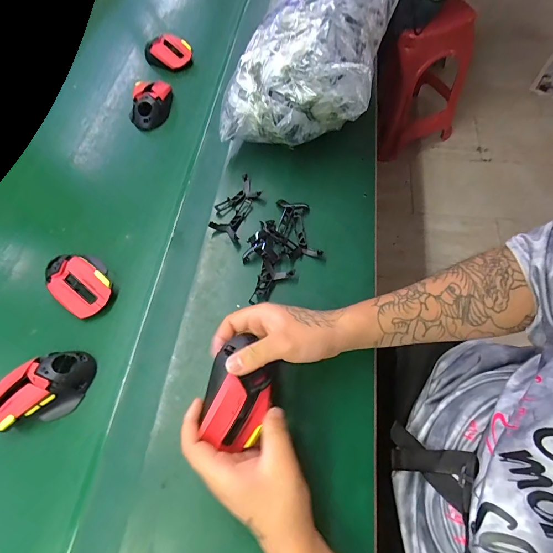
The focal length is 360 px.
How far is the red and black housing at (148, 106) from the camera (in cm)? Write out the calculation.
Endpoints: (150, 82), (150, 131)
Real span ≈ 9.1 cm
Span in the image = 131 − 82 = 49 px
Depth = focal length × real span ÷ span in the image = 360 × 9.1 ÷ 49 = 66.9 cm
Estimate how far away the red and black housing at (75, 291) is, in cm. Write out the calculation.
Endpoints: (46, 287), (113, 287)
Real span ≈ 9.2 cm
Span in the image = 113 − 46 = 67 px
Depth = focal length × real span ÷ span in the image = 360 × 9.2 ÷ 67 = 49.4 cm
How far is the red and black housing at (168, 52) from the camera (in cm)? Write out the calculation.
Endpoints: (144, 52), (192, 52)
Real span ≈ 9.8 cm
Span in the image = 192 − 144 = 48 px
Depth = focal length × real span ÷ span in the image = 360 × 9.8 ÷ 48 = 73.5 cm
